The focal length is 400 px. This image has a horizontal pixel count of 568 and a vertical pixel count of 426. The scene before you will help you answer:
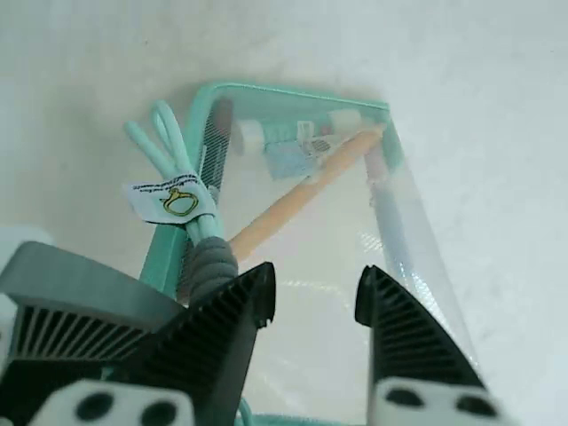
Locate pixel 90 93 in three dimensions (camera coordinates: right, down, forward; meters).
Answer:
(-0.124, -0.073, 0.246)

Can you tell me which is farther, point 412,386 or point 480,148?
point 480,148

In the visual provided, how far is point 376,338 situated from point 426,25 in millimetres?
249

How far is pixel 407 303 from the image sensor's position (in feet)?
0.353

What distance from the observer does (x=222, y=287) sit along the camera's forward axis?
0.114 meters

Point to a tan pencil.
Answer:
(293, 203)

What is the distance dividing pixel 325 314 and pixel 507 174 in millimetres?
172

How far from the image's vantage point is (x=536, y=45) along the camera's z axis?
0.290 m

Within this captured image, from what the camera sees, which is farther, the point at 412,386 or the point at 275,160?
the point at 275,160

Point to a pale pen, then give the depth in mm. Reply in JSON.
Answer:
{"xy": [390, 221], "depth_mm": 288}

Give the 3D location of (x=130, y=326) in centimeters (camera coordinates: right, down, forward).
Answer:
(-4.7, 3.2, 11.5)

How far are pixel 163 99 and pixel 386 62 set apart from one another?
0.150 m

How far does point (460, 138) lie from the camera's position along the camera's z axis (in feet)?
0.956

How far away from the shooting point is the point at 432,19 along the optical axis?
0.275m

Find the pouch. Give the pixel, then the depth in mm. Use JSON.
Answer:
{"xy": [355, 232], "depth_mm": 293}

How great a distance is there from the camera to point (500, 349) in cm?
32.4

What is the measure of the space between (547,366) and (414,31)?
0.950ft

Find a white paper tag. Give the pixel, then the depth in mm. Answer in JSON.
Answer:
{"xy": [173, 200], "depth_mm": 152}

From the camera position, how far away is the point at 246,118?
26.1cm

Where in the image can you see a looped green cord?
(153, 148)

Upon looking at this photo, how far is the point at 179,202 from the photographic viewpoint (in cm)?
15.1

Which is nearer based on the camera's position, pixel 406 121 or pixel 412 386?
pixel 412 386
